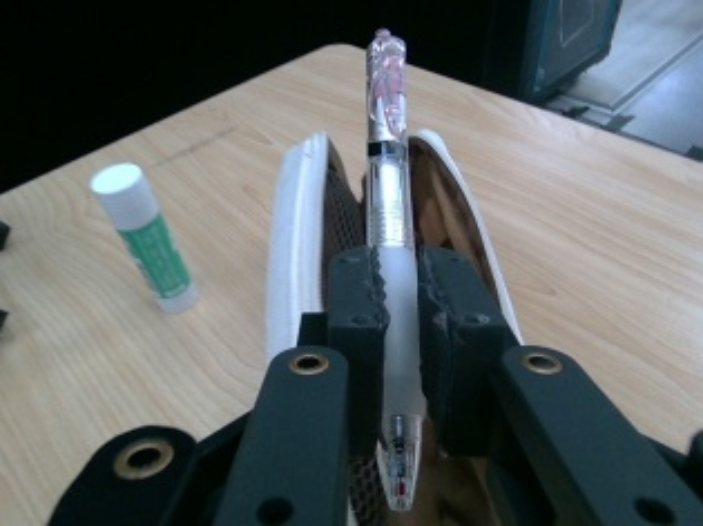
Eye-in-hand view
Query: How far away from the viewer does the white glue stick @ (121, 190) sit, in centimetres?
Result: 23.8 centimetres from the camera.
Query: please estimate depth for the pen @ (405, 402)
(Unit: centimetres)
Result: About 9.1 centimetres.
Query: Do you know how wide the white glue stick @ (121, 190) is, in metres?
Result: About 0.022 metres across.
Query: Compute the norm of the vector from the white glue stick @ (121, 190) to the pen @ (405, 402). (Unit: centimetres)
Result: Somewhere around 20.2 centimetres.
